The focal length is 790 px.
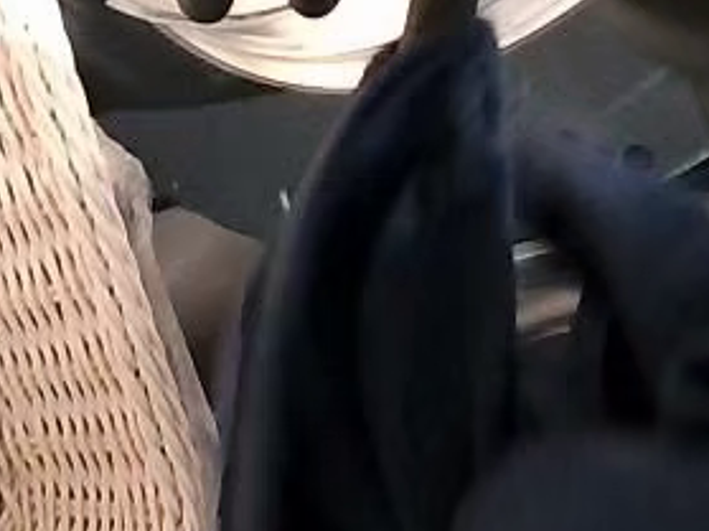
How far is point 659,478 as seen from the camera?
12.1cm

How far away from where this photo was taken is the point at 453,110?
14.6 centimetres

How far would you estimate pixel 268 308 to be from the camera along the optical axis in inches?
5.89

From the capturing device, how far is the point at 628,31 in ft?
0.25

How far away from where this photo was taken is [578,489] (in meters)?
0.13

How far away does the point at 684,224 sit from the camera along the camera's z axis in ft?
0.45

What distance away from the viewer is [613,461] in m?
0.12

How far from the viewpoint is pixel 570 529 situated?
0.12 m

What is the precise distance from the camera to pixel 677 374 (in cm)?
13.1
